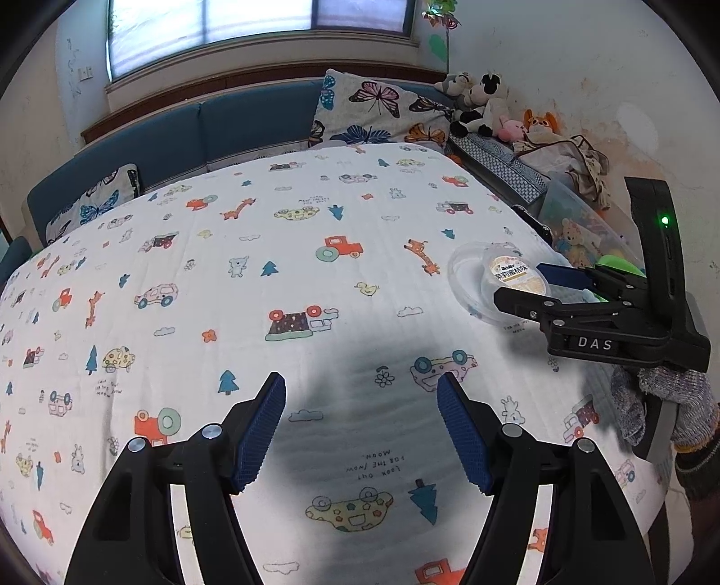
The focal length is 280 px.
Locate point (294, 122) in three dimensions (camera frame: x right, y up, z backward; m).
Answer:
(-0.257, 0.729, -0.904)

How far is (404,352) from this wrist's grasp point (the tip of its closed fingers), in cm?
7.7

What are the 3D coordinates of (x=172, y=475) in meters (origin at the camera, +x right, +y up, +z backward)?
(-0.055, -0.050, -0.056)

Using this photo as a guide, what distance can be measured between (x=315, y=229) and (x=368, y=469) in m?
0.228

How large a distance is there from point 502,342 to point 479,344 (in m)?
0.024

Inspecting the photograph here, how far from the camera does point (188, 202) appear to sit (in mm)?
310

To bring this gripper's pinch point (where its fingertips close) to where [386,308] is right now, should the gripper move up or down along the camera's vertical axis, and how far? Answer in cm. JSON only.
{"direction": "up", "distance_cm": 3.3}

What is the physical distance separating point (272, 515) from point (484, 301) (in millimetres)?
236

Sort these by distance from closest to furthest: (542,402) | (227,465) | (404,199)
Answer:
(227,465) → (542,402) → (404,199)

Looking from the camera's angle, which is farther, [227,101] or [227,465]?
[227,101]

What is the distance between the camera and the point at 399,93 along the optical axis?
0.878 metres

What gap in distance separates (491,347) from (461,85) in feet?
4.418

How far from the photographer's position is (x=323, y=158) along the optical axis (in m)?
0.394

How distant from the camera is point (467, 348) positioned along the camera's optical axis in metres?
0.205

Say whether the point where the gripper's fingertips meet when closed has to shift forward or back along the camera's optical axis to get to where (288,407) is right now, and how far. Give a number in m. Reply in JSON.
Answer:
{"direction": "forward", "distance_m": 0.038}

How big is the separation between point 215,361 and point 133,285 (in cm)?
14.8

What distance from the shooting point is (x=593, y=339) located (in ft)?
0.385

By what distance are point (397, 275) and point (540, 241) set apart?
22.4 centimetres

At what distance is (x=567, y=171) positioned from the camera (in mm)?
697

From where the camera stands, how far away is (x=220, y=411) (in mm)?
162

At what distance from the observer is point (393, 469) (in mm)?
149

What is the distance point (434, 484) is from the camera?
0.143 meters

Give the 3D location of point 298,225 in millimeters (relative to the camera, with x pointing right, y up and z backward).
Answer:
(-65, 86, -282)

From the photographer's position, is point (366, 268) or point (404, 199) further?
point (404, 199)

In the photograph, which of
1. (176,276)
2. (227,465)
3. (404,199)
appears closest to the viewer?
(227,465)

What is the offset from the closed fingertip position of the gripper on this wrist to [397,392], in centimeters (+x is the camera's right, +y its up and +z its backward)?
(2.6, -2.4, -5.0)

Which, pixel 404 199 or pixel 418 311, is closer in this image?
pixel 418 311
